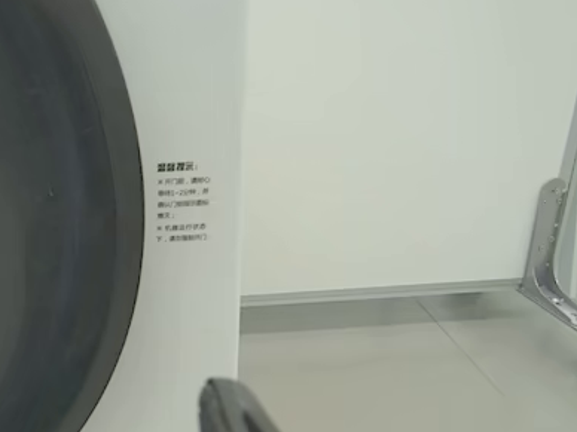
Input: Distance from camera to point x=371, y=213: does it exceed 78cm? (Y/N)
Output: Y.
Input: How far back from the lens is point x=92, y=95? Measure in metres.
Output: 0.346m.
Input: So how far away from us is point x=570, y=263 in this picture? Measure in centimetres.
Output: 136.4cm.
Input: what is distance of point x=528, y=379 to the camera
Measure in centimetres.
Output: 115.3cm.
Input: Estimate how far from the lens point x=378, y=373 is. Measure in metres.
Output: 1.144m.
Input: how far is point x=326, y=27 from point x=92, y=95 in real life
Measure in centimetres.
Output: 77.7cm.
